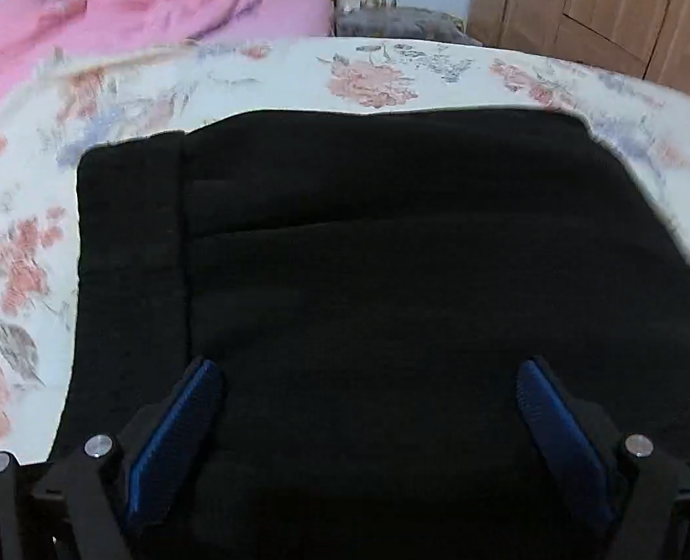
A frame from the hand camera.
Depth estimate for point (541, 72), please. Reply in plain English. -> 434 millimeters from the camera.
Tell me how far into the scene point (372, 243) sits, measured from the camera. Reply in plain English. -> I'd say 154 millimeters.
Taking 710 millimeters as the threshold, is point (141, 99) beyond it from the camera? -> No
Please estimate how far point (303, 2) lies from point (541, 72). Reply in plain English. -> 994 millimeters or so.
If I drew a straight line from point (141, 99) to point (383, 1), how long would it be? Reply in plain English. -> approx 1550 millimeters
